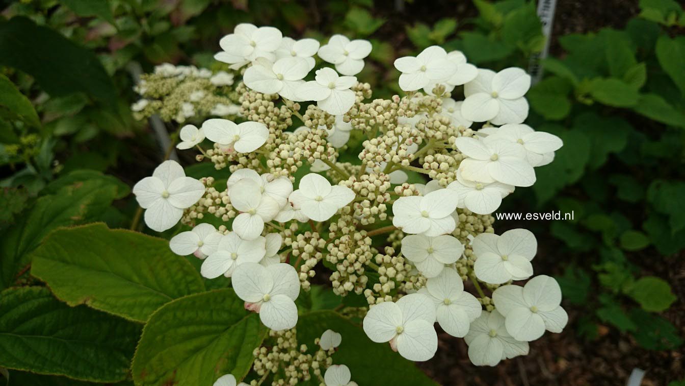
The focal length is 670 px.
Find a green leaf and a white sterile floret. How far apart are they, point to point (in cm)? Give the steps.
Green leaf: pixel (113, 270), depth ≈ 32.1 cm
White sterile floret: pixel (495, 162), depth ≈ 27.2 cm
Offset in the image plane ≈ 17.8 cm
Depth offset = 32.1 - 27.2 = 4.9 cm
Distance = sqrt(offset in the image plane^2 + depth offset^2) = sqrt(17.8^2 + 4.9^2) = 18.5 cm
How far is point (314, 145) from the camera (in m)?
0.286
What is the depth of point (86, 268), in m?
0.323
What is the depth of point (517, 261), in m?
0.273
